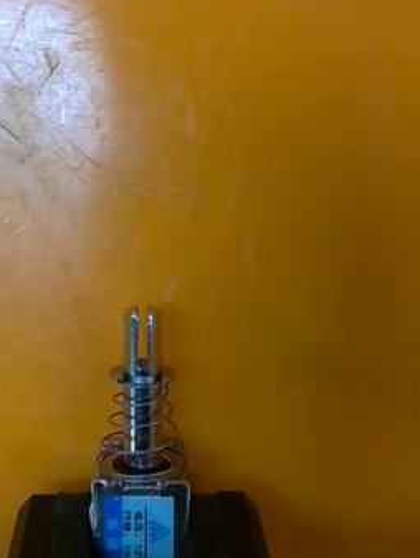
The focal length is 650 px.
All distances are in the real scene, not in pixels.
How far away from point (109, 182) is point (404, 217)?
4.8 cm

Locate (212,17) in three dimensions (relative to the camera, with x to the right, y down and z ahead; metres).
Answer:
(0.001, -0.041, 0.099)

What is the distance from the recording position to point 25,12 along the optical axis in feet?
0.312

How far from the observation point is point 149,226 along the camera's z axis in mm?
103

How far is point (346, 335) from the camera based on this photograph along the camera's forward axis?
0.358 feet

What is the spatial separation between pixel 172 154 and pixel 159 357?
0.032 meters

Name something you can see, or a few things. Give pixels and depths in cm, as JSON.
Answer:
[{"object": "yellow bin", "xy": [321, 27], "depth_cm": 10.1}]

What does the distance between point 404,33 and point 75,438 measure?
8.4cm

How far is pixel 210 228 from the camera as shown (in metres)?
0.104

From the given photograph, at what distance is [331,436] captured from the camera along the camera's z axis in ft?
0.365

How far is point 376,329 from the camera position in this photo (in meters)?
0.110

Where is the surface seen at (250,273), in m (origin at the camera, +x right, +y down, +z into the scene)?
(0.006, -0.001, 0.106)

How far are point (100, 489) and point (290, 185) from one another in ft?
0.177

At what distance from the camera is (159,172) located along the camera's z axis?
10.2cm

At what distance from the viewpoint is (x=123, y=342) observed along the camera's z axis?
104mm
